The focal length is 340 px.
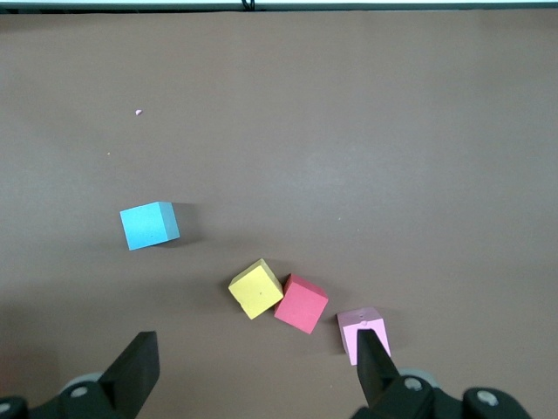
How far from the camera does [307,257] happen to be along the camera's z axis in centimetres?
54.9

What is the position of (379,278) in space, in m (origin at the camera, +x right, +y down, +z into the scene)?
(0.161, 0.111, 0.549)

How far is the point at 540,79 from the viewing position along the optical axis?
54.4 cm

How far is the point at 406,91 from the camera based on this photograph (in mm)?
544

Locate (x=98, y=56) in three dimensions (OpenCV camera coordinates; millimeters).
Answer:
(-295, -250, 542)

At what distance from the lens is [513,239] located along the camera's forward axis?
54.8 centimetres

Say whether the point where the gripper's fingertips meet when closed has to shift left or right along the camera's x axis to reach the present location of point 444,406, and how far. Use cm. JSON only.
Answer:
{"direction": "right", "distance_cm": 6.0}

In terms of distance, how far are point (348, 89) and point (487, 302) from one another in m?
0.42

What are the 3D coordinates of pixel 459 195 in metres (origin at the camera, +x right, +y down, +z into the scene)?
(0.290, -0.026, 0.547)

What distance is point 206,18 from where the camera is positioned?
0.54 m

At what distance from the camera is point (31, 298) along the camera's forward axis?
54.8 cm

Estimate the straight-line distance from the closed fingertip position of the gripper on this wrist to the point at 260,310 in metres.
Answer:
0.34

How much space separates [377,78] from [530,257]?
385 millimetres

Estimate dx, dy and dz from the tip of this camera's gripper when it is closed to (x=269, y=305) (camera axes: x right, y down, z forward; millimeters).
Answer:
(-5, 76, 323)

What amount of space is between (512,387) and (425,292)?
21.3cm

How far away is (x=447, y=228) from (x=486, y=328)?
17.9 cm

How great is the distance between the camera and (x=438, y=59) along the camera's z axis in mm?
543

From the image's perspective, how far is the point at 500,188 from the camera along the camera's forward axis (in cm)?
54.7

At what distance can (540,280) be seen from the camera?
0.55 metres

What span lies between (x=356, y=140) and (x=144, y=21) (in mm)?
393

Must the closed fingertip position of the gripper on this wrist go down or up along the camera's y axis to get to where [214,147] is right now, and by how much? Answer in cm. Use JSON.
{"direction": "up", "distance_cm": 16.3}

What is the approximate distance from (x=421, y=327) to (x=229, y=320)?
315 mm
